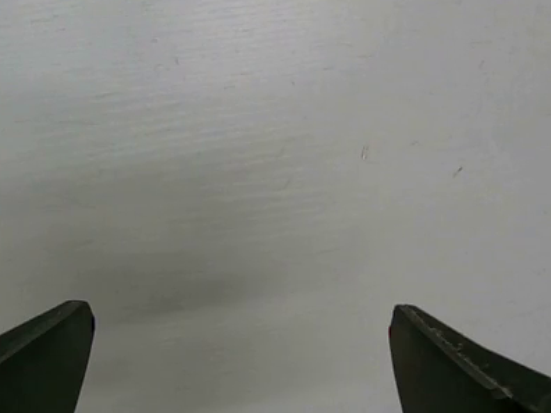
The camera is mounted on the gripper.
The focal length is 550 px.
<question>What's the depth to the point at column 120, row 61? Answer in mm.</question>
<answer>Around 224 millimeters</answer>
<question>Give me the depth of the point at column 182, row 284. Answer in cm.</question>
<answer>Around 25.8 centimeters</answer>
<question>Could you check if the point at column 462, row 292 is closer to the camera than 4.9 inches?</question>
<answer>Nope</answer>
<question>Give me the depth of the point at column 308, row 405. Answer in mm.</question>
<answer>Around 298 millimeters</answer>
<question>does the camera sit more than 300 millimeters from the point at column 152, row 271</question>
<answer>Nope</answer>
